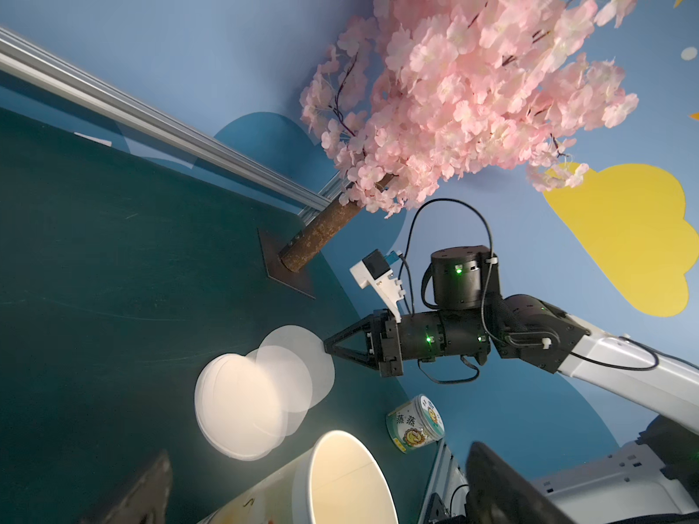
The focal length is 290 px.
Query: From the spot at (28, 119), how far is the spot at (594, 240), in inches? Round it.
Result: About 38 inches apart.
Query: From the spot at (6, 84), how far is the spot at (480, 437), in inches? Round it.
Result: About 40 inches apart.
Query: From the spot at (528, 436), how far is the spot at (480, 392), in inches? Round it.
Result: About 5 inches apart.
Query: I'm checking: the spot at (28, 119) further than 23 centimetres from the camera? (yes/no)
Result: yes
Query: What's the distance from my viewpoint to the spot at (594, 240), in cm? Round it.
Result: The spot at (594, 240) sits about 68 centimetres away.
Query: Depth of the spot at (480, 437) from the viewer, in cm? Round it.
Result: The camera is 73 centimetres from the spot at (480, 437).
